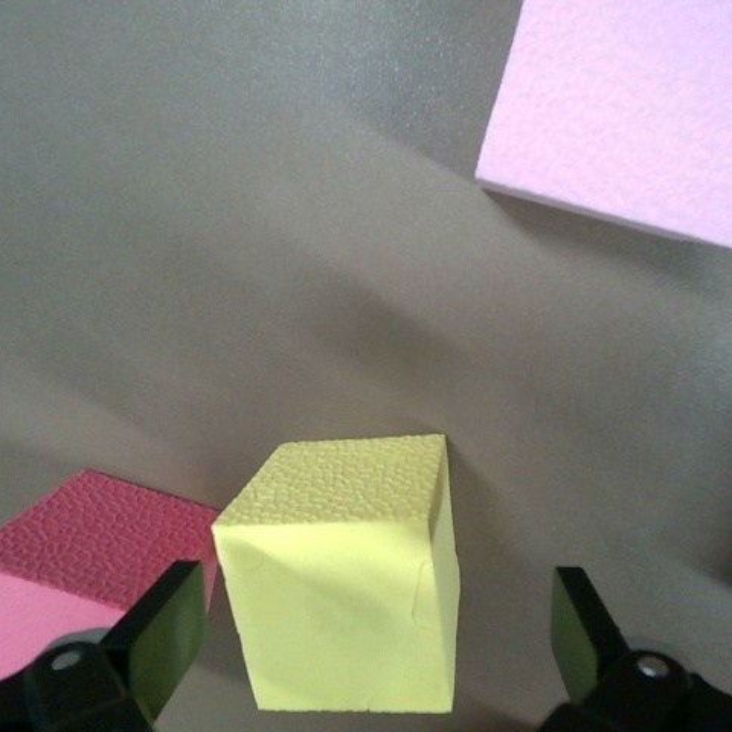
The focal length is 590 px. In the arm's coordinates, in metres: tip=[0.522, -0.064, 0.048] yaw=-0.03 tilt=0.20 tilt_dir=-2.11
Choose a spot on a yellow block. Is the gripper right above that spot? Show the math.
Yellow block: at (336, 545)
Where the gripper would land: (379, 596)
Error right in the image ≈ -0.011 m
Error up in the image ≈ 0.018 m
Image right, in the arm's axes = (cos(yaw), sin(yaw)) = (cos(-0.03), sin(-0.03)) = (1.000, -0.030)
Image up, in the arm's axes = (-sin(yaw), cos(yaw)) = (0.030, 1.000)
Move = error right * image right + error up * image up = -0.011 * (1.000, -0.030) + 0.018 * (0.030, 1.000) = (-0.010, 0.018) m
Goal = tip + move = (0.522, -0.064) + (-0.010, 0.018) = (0.512, -0.046) m
Distance to move = sqrt((-0.010)^2 + 0.018^2) = 0.021 m
Lined up (within 0.02 m)? 0.021 >= 0.02, so no
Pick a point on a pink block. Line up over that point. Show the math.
Pink block: at (647, 115)
Where the gripper would land: (379, 596)
Error right in the image ≈ 0.059 m
Error up in the image ≈ 0.121 m
Image right, in the arm's axes = (cos(yaw), sin(yaw)) = (cos(-0.03), sin(-0.03)) = (1.000, -0.030)
Image up, in the arm's axes = (-sin(yaw), cos(yaw)) = (0.030, 1.000)
Move = error right * image right + error up * image up = 0.059 * (1.000, -0.030) + 0.121 * (0.030, 1.000) = (0.063, 0.119) m
Goal = tip + move = (0.522, -0.064) + (0.063, 0.119) = (0.585, 0.055) m
Distance to move = sqrt(0.063^2 + 0.119^2) = 0.135 m
Lined up before moving (within 0.02 m)? 0.135 >= 0.02, so no
